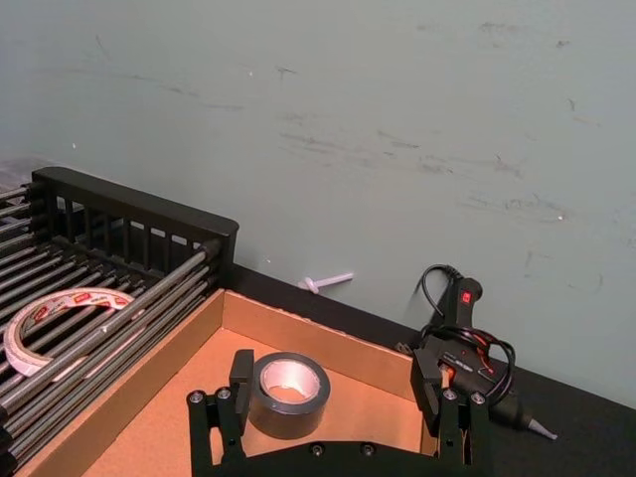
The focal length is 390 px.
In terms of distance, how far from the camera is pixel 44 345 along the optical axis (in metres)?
0.290

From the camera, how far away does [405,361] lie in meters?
0.311

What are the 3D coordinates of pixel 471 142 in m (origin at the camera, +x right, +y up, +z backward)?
(0.132, 0.089, -0.340)

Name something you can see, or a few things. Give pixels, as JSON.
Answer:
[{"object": "grey roll", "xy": [287, 395]}]

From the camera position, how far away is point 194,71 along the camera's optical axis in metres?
0.404

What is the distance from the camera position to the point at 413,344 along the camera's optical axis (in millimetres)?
389

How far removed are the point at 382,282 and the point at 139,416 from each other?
25.7 centimetres

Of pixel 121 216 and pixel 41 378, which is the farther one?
pixel 121 216

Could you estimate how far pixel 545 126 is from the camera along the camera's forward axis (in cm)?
31.7

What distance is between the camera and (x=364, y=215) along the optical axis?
1.306 ft

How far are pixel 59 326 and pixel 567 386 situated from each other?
45.5 centimetres

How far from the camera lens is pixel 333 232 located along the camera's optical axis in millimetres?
417

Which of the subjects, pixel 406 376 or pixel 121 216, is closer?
pixel 406 376

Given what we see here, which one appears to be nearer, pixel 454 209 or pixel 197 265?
pixel 197 265

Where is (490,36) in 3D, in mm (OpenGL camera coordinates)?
(135, 165, -307)

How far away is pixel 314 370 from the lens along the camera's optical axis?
0.297 meters

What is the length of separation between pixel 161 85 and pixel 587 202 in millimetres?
433

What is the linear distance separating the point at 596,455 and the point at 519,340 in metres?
0.111
